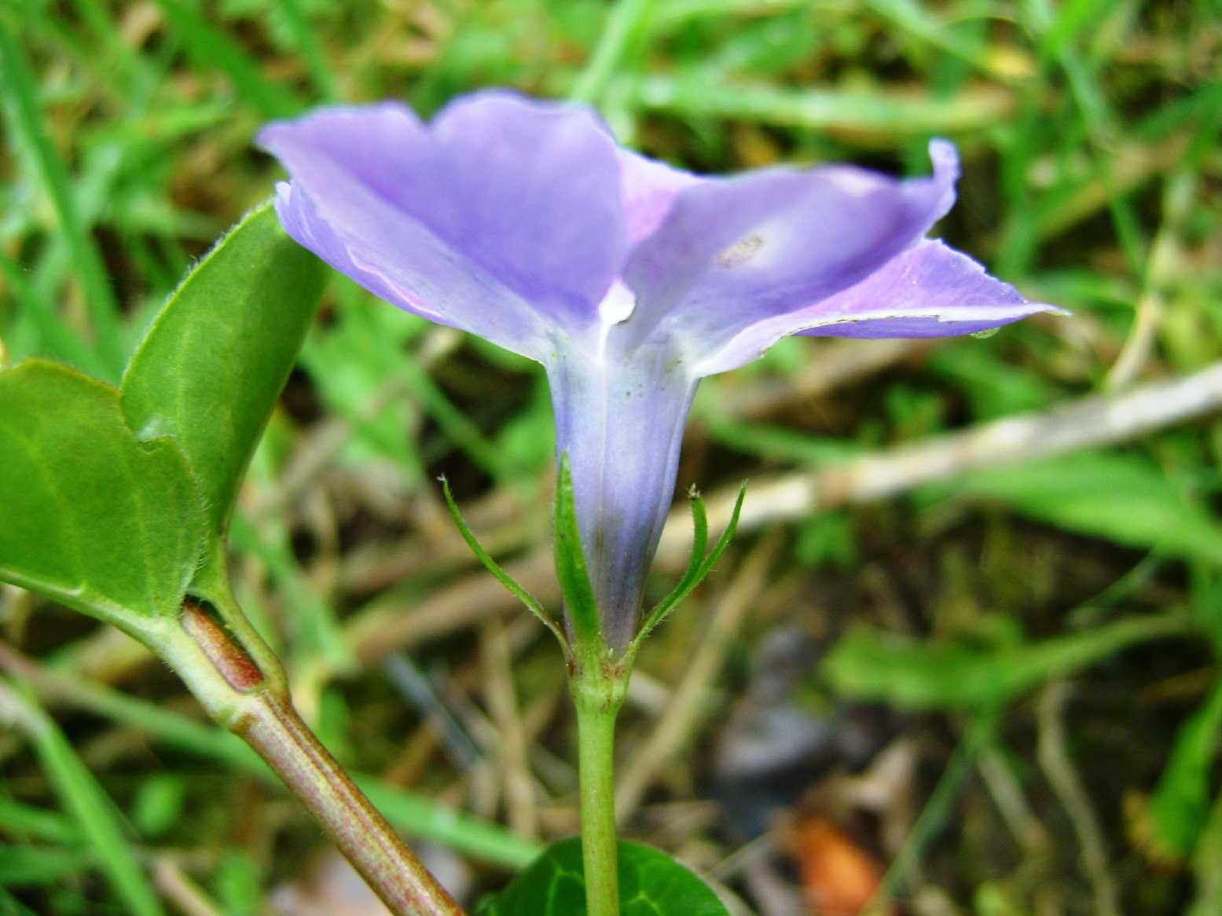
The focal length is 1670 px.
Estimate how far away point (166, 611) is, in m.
0.089
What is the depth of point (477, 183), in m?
0.079
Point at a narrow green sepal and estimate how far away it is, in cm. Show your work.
Location: (576, 568)
Edge pixels: (561, 456), (588, 651)
Span in pixels = √((588 - 561)² + (651 - 456)²) = 197 px
True span ≈ 1.0 cm
Distance = focal length · true span / span in pixels = 1670 · 1.0 / 197 = 8.5 cm
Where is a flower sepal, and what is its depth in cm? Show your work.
Location: (695, 563)
Edge pixels: (631, 658), (743, 482)
Span in pixels = √((743 - 631)² + (658 - 482)²) = 209 px
True span ≈ 1.1 cm
Distance = focal length · true span / span in pixels = 1670 · 1.1 / 209 = 8.8 cm
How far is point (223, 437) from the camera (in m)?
0.091
